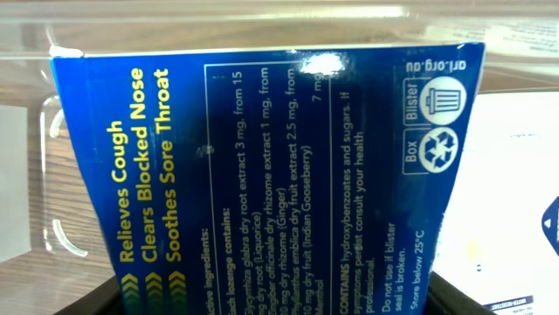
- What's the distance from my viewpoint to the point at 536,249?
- 16.1 centimeters, roughly.
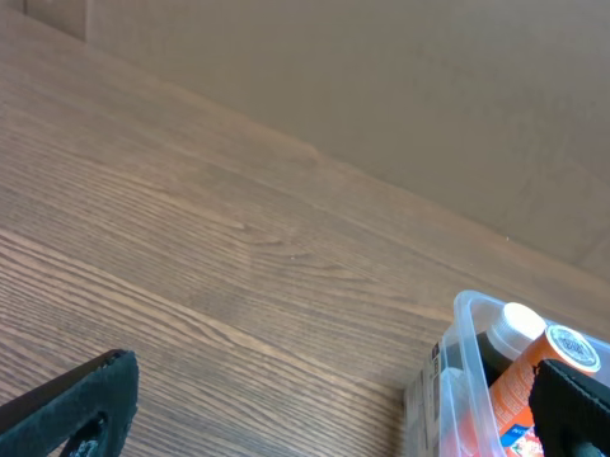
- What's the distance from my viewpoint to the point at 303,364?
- 30.1 centimeters, roughly.
